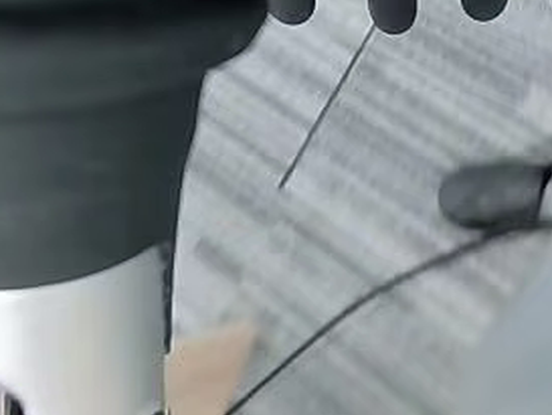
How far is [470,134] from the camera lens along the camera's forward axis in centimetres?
61.4

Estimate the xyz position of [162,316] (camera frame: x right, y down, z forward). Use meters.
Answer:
(-0.014, 0.013, 0.083)

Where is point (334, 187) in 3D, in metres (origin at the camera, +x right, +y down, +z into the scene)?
(0.063, -0.022, 0.679)

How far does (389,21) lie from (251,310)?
1.857 feet

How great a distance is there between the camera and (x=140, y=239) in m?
0.07

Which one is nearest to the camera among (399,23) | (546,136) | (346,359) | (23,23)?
(23,23)

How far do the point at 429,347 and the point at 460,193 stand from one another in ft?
0.51

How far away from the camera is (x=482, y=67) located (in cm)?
60.8

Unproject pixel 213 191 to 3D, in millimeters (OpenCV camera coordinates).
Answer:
(-70, -20, 747)

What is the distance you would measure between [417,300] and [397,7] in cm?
49.7

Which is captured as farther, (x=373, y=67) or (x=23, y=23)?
(x=373, y=67)

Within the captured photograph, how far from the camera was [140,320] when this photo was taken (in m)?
0.08

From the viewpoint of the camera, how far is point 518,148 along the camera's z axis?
593mm

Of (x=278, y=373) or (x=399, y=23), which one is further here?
(x=278, y=373)

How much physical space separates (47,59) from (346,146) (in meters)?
0.63

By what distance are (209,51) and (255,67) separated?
0.68 metres

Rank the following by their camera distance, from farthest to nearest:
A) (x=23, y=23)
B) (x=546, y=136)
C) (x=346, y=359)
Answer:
(x=346, y=359), (x=546, y=136), (x=23, y=23)

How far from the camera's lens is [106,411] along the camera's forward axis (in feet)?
0.27

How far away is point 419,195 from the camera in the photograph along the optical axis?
0.64 m

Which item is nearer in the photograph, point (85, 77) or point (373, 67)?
point (85, 77)

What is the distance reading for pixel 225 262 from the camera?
0.74m

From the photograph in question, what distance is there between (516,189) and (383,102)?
16.5cm

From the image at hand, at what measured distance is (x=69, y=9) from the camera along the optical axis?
2.04 inches
